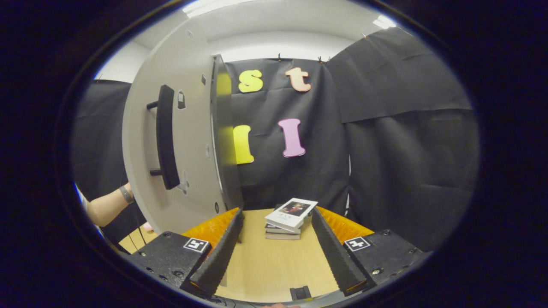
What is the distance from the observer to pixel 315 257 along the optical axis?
384 mm

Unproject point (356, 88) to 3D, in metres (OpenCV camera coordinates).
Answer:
(0.537, -0.509, 0.674)

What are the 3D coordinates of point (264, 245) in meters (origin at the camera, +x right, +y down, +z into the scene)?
(-0.046, 0.461, 0.506)

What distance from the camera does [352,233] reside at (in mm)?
82

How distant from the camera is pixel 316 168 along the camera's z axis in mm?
929

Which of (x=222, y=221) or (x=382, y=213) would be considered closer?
(x=222, y=221)

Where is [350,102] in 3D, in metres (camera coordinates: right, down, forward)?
(0.493, -0.407, 0.725)

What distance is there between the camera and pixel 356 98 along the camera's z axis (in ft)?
2.23

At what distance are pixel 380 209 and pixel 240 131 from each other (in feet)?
3.91

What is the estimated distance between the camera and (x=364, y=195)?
29.68 inches

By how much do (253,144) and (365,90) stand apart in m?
0.90

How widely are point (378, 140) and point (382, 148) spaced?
0.07 m

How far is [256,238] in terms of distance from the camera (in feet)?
1.85

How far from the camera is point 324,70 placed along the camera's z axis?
84.0 cm

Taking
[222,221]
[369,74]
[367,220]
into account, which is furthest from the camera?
[367,220]

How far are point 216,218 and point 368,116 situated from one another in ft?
3.08

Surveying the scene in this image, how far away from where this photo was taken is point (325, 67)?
83.1 cm

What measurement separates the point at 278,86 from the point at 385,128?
31.42 inches

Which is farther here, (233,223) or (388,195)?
(388,195)

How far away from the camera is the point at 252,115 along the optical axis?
898 millimetres

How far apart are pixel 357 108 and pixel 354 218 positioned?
2.997 ft

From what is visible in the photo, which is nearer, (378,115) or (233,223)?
(233,223)

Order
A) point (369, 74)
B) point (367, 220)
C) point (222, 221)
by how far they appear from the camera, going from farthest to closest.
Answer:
1. point (367, 220)
2. point (369, 74)
3. point (222, 221)
